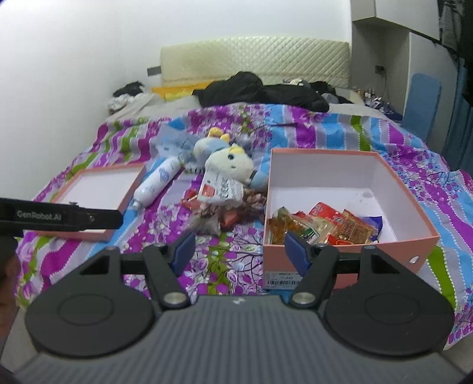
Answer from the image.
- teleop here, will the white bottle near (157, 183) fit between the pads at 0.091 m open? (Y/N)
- Y
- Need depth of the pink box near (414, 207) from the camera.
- Roughly 0.335 m.
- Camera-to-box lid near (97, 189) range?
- Somewhere near 0.644 m.
